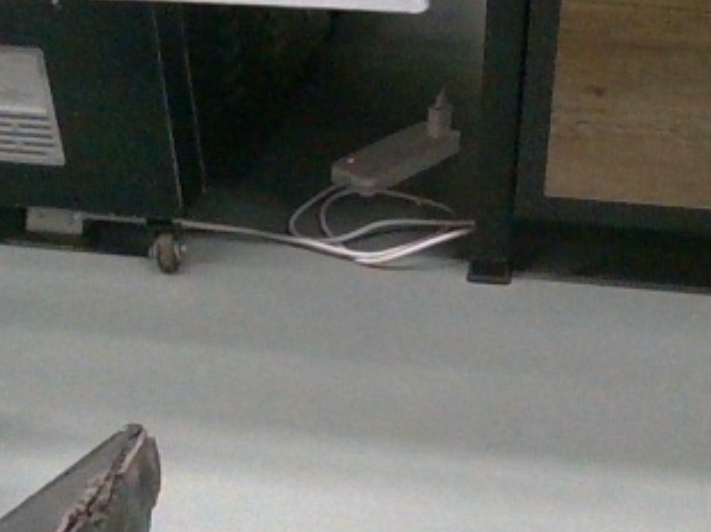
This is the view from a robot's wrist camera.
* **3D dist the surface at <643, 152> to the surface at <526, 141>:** 119 millimeters
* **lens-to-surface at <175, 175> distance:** 1049 millimeters
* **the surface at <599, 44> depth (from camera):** 867 millimeters
